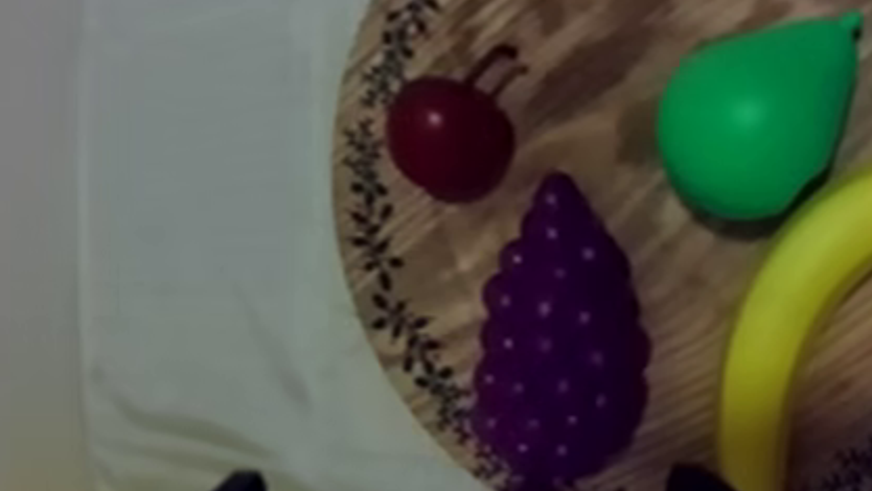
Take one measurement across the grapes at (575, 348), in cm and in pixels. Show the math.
True size: about 6.9 cm
Opposite edges: (479, 343), (648, 353)
Size in pixels = sqrt((648 - 479)^2 + (353 - 343)^2) = 169 px
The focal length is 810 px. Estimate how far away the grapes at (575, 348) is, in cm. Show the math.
Distance = focal length * true size / size in pixels = 810 * 6.9 / 169 = 33.1 cm
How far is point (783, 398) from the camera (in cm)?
27.4
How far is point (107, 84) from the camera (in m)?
0.490
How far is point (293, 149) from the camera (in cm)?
41.7
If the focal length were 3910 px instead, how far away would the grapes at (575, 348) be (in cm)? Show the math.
Distance = focal length * true size / size in pixels = 3910 * 6.9 / 169 = 159.6 cm
